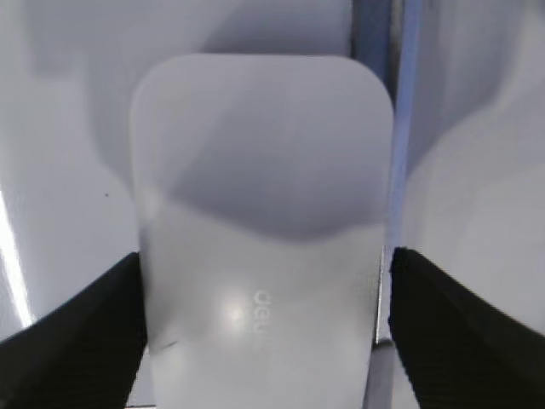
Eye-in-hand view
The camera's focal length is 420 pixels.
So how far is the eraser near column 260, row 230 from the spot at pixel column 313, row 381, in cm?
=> 4.9
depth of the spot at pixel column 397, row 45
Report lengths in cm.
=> 11.3
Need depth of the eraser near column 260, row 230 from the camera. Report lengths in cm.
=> 10.0
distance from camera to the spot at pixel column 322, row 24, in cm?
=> 11.2
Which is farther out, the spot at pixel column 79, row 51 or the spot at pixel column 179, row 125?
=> spot at pixel column 79, row 51
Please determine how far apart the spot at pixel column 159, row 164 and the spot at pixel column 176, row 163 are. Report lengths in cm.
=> 0.4
